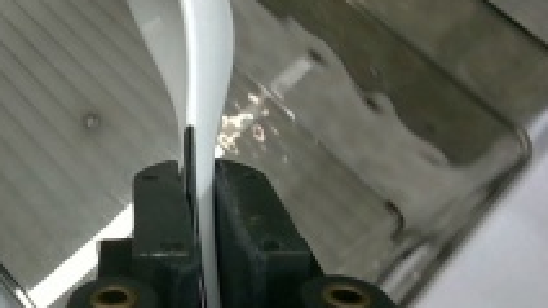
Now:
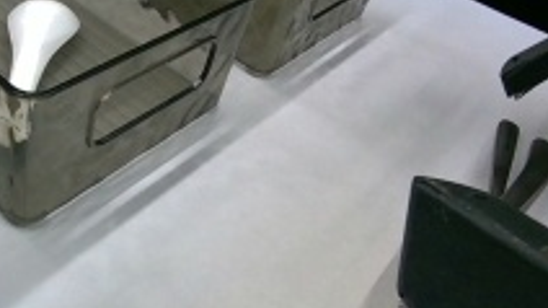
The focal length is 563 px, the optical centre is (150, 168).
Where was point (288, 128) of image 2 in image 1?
[499, 261]
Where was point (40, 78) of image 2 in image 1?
hidden
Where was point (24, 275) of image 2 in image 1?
out of view
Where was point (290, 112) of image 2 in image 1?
[503, 229]
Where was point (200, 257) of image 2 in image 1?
out of view
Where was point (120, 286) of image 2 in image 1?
out of view
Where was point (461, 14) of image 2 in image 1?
out of view
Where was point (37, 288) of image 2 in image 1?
out of view
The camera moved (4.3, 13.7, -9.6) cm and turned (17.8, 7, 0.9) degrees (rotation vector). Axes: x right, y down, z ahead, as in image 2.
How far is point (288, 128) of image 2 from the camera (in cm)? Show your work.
In image 1: (499, 261)
Lens distortion: small
Without the rotation = (499, 261) rotated by (-17.8, -7, -0.9) degrees = (442, 438)
Parallax in y = 438 − 128 = 310 px
Pixels from centre = 438 − 168 = 270 px
Depth = (focal length × move down − pixels from centre × move ahead) / parallax = (563 × 13.7 − 270 × (-9.6)) / 310 = (7713.1 − (-2592)) / 310 = 10305.1 / 310 = 33.2 cm
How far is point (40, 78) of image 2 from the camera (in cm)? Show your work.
In image 1: hidden, so can't triangulate
Estimated depth ≈ 31.6 cm
